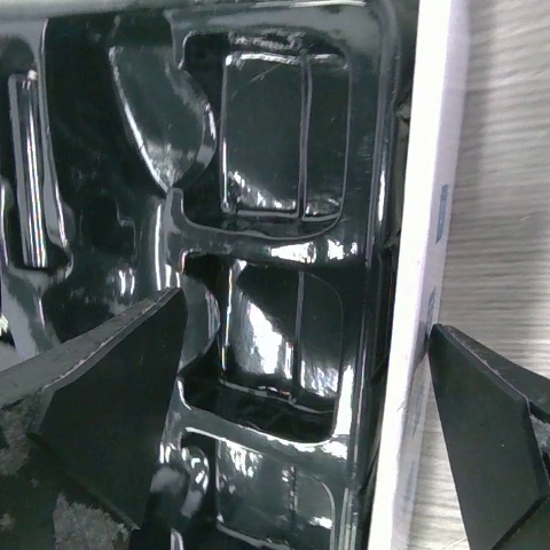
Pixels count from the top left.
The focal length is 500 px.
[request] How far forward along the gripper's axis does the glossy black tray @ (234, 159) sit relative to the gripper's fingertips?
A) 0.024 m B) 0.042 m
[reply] B
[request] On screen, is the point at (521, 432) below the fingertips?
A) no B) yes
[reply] B
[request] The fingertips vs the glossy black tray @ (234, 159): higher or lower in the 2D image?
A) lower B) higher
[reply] A
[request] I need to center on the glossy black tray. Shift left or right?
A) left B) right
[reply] A
